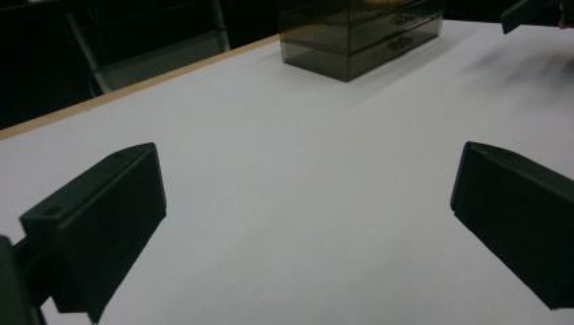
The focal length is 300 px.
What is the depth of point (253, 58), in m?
0.504
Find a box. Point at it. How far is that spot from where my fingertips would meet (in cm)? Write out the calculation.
Where the fingertips would meet: at (313, 167), depth ≈ 11.2 cm
Box: at (343, 35), depth ≈ 35.7 cm
Ahead = object depth − fingertip depth = 35.7 − 11.2 = 24.5 cm
Right of the fingertips ≈ 5.8 cm
Down from the fingertips ≈ -15.7 cm
Straight-line distance = √(ahead² + right² + down²) = √(24.5² + 5.8² + (-15.7)²) = 29.7 cm
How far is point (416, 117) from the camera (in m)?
0.302
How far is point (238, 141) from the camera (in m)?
0.300
